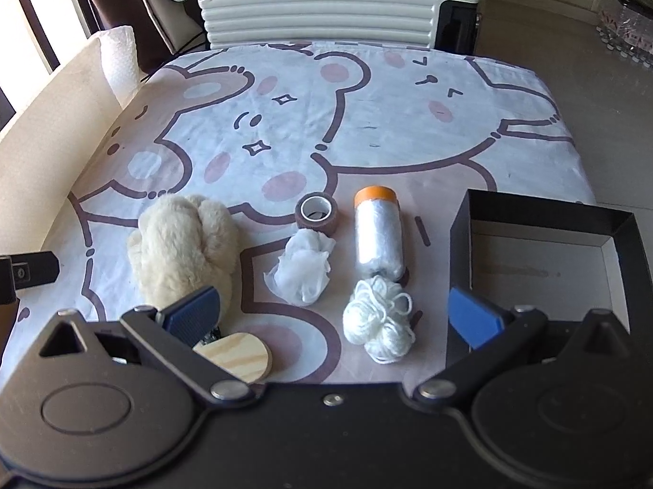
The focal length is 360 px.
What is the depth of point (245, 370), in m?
0.26
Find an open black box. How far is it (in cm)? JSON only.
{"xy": [614, 231], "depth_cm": 30.2}
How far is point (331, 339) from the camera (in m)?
0.29
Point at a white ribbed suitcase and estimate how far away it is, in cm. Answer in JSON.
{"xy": [339, 0], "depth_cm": 51.9}
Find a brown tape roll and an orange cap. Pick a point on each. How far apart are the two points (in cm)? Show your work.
Brown tape roll: pixel (315, 210), depth ~ 36.3 cm
Orange cap: pixel (375, 194), depth ~ 33.7 cm
Difference in the image plane ~ 6.1 cm
Depth difference = 36.3 - 33.7 = 2.6 cm
Straight-line distance = sqrt(difference in the image plane**2 + depth difference**2) = sqrt(6.1**2 + 2.6**2) = 6.6 cm
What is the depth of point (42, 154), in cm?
36.9
